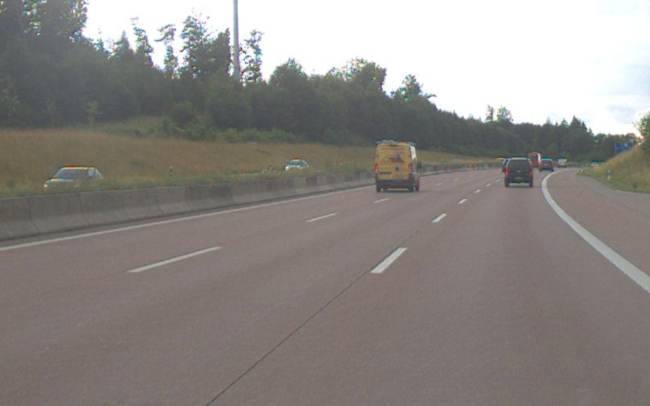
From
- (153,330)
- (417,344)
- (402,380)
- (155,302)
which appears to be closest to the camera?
(402,380)

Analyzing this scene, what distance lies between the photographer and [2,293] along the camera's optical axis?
16747 millimetres

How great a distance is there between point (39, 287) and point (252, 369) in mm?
7635

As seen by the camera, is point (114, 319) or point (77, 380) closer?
point (77, 380)

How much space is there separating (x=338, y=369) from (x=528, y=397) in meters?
1.82

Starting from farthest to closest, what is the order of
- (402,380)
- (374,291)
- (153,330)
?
(374,291)
(153,330)
(402,380)

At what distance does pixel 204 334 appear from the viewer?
12.6 metres

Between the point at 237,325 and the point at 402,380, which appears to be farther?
the point at 237,325

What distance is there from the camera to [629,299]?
50.7 feet

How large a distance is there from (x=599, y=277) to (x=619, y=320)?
17.8 feet

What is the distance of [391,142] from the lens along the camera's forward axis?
71.2 m

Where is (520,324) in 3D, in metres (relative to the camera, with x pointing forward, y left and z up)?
(13.30, -1.96, -1.16)

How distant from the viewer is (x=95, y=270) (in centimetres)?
2013

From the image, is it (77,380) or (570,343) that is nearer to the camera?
(77,380)

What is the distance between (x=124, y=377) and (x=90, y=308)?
5.12 meters

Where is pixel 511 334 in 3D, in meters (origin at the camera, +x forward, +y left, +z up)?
(12.44, -1.75, -1.18)

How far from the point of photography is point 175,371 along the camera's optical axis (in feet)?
33.8

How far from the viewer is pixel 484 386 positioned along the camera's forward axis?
31.1 ft

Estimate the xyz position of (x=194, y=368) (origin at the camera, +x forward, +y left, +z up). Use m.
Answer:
(10.44, 0.98, -1.20)

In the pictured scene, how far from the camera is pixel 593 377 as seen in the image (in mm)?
9758

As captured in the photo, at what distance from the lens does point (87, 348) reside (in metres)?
11.8

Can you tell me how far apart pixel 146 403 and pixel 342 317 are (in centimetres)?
522

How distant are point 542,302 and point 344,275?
4.23m
